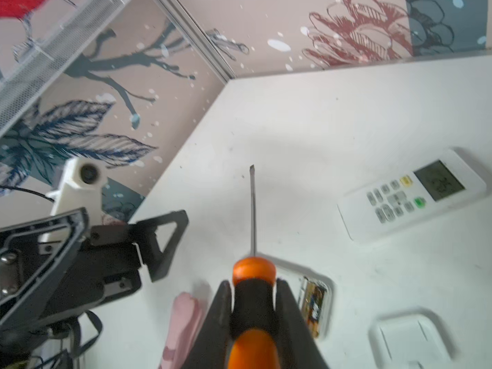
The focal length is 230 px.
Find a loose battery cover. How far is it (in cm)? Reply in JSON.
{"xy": [411, 342], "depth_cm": 19.4}
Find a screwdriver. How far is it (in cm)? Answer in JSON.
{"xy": [253, 268], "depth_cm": 9.0}
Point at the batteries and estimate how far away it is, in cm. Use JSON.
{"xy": [313, 299], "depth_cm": 24.5}
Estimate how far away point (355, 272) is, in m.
0.248
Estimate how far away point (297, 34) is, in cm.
49.9
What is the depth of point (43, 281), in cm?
15.1
